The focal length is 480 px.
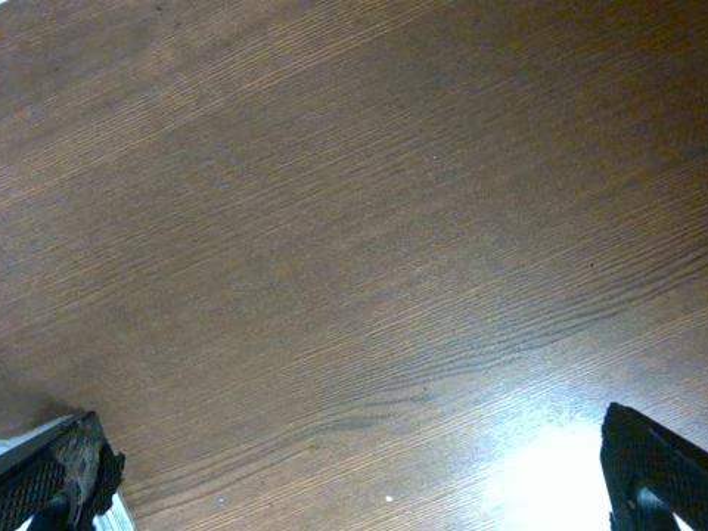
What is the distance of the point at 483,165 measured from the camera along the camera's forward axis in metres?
0.375

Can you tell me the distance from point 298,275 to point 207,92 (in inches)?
6.30

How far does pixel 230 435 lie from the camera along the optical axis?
36.9 centimetres

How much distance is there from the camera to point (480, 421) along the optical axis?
0.375m

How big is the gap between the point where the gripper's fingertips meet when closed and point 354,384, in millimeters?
283

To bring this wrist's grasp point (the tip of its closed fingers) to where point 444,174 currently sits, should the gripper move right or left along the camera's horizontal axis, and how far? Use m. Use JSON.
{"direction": "right", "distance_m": 0.074}

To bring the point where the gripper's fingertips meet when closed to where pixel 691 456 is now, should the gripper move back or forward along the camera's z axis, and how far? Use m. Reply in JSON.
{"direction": "back", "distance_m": 0.022}

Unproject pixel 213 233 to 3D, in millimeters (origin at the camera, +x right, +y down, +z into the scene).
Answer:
(-110, -25, 368)

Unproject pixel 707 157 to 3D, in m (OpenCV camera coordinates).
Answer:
(0.275, -0.085, 0.380)

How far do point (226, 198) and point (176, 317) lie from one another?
10.1 centimetres

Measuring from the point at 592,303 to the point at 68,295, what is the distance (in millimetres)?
409

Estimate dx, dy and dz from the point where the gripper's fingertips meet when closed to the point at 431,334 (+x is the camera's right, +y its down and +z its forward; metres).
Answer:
(0.064, 0.018, 0.279)

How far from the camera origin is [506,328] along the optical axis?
0.376 meters

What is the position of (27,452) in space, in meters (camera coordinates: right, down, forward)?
(-0.051, 0.029, 0.072)

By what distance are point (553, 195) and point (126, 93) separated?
0.344m

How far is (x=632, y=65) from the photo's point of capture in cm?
37.9

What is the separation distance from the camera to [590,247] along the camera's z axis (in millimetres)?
377

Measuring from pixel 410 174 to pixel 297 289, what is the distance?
12.5 centimetres

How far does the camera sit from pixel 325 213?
0.371 meters

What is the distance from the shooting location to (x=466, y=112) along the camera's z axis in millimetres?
374

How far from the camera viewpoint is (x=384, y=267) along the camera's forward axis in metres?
0.372

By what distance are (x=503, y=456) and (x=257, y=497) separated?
19.5cm
